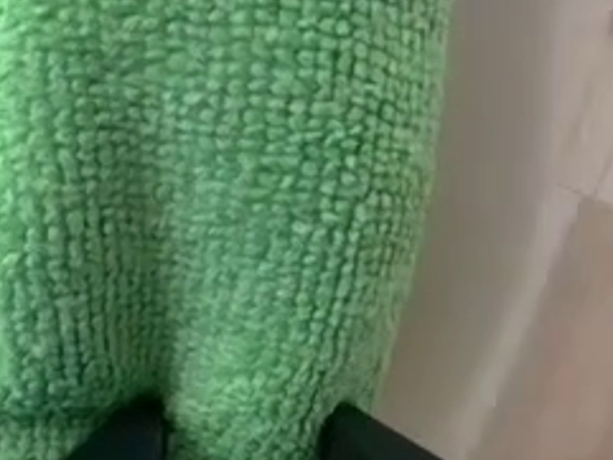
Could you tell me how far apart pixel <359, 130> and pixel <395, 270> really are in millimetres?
approx. 18 millimeters
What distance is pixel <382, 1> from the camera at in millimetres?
approx. 94 millimeters
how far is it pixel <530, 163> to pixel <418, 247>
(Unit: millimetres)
approx. 22 millimeters
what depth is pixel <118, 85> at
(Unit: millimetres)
approx. 89 millimeters
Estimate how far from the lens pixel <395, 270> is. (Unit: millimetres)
approx. 101 millimeters
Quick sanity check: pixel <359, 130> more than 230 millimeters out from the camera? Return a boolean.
false
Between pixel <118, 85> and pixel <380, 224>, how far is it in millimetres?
approx. 34 millimeters
